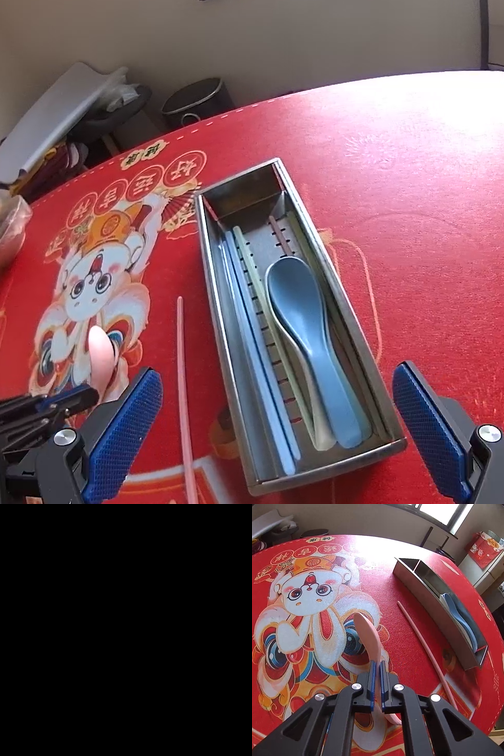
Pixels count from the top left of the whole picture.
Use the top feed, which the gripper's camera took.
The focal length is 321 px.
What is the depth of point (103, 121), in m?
0.84
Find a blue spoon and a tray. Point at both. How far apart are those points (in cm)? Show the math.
Blue spoon: at (306, 327), depth ≈ 22.5 cm
Tray: at (222, 315), depth ≈ 23.2 cm
Gap in the image plane ≈ 6.1 cm
Depth gap = 23.2 - 22.5 = 0.7 cm
Distance = √(gap in the image plane² + depth gap²) = √(6.1² + 0.7²) = 6.1 cm
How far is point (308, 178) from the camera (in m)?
0.34
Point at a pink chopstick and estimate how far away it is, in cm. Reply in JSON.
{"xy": [183, 416], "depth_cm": 23.5}
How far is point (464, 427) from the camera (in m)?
0.07
